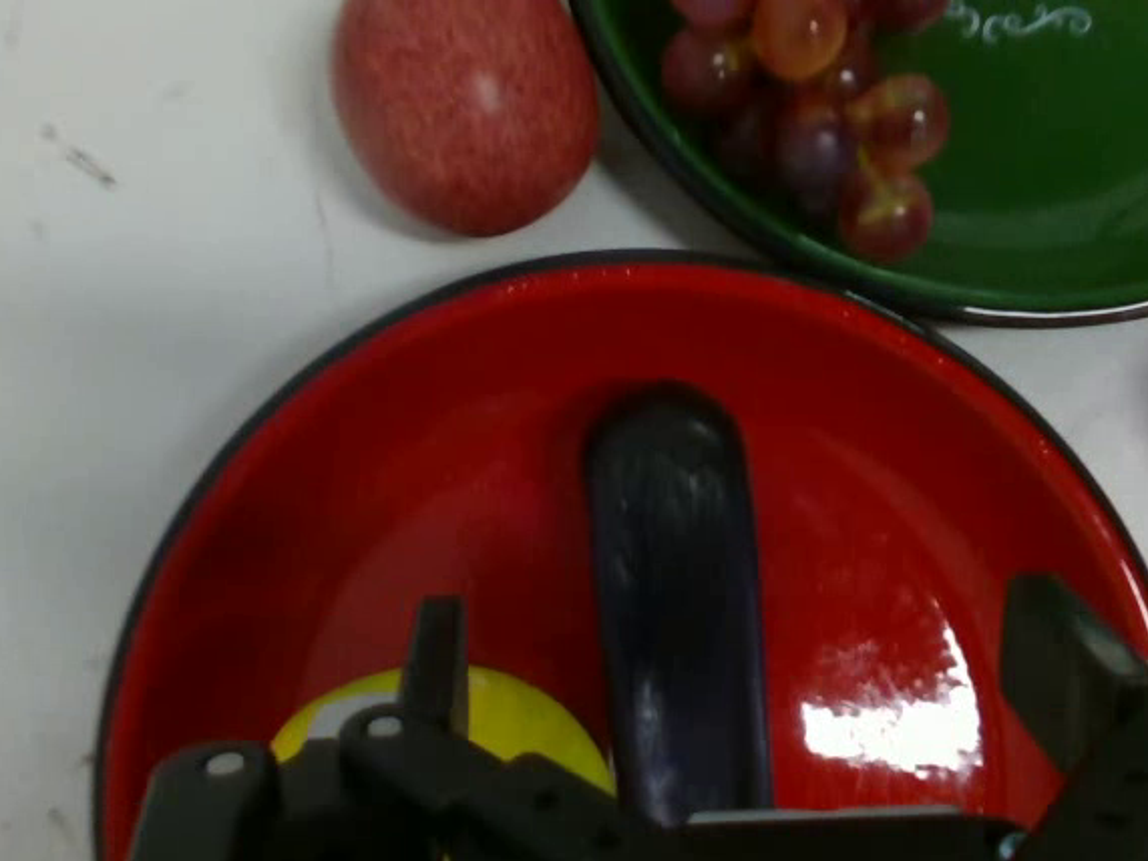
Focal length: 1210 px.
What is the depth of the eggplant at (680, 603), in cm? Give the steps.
Actual size ≈ 3.5 cm
Edge pixels: (598, 611), (760, 596)
Size in pixels = sqrt((760 - 598)^2 + (611 - 596)^2) = 163 px
Distance = focal length * actual size / size in pixels = 1210 * 3.5 / 163 = 26.0 cm
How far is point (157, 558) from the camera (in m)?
0.276
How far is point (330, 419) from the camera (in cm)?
28.0
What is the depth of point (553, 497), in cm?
29.8
